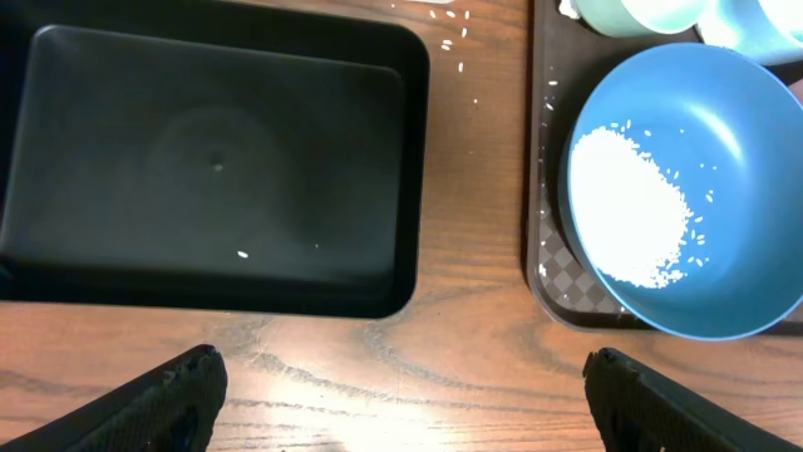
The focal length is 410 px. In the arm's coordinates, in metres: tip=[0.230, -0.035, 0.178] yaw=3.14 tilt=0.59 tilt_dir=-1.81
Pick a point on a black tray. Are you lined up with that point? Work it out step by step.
Black tray: at (213, 121)
Spot straight below the gripper: (361, 308)
Gap right in the image ≈ -0.100 m
Gap up in the image ≈ 0.123 m
Image right, in the arm's axes = (cos(yaw), sin(yaw)) = (cos(3.14), sin(3.14)) = (-1.000, 0.002)
Image up, in the arm's axes = (-sin(yaw), cos(yaw)) = (-0.002, -1.000)
Move = gap right × image right + gap up × image up = -0.100 × (-1.000, 0.002) + 0.123 × (-0.002, -1.000) = (0.100, -0.123) m
Target = tip + move = (0.230, -0.035) + (0.100, -0.123) = (0.330, -0.158) m
Length of the move = √(0.100² + (-0.123)²) = 0.159 m
Lined up (within 0.02 m)? 0.159 ≥ 0.02, so no
